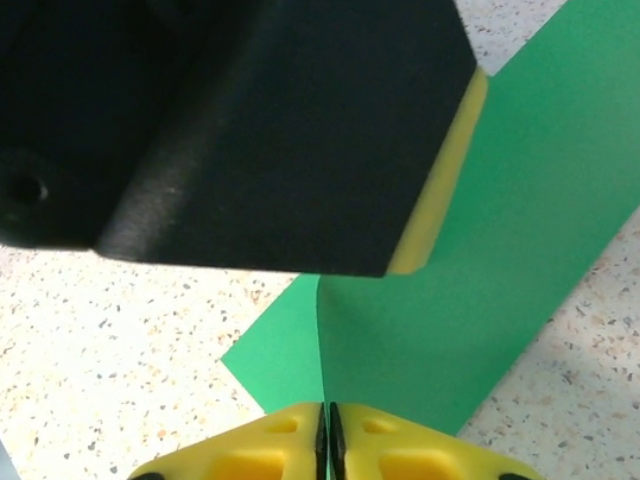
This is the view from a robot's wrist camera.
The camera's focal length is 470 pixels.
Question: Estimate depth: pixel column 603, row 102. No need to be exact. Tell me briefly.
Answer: Looks like 145 millimetres.

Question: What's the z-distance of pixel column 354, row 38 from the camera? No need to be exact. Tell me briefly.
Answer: 56 millimetres from the camera.

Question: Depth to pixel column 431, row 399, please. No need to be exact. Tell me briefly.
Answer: Estimated at 142 millimetres.

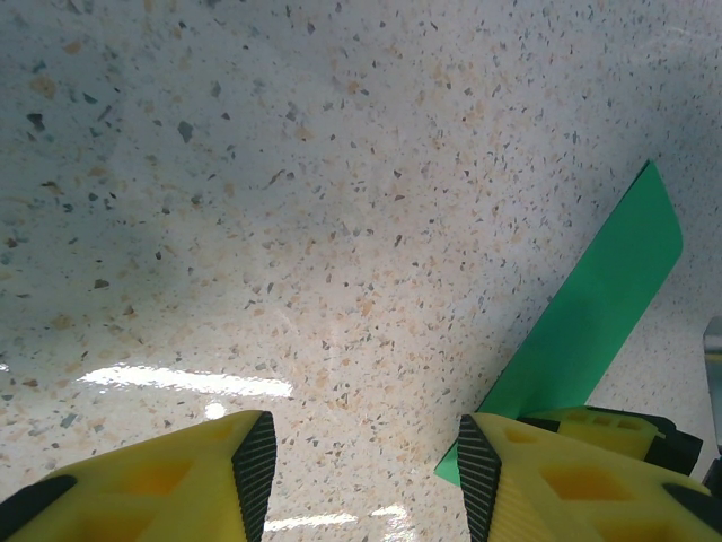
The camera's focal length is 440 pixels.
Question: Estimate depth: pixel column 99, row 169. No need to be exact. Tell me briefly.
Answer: Looks like 93 millimetres.

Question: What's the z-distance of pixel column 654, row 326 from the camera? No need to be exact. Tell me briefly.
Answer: 298 millimetres from the camera.

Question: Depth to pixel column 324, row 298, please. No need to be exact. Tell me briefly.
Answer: Estimated at 136 millimetres.

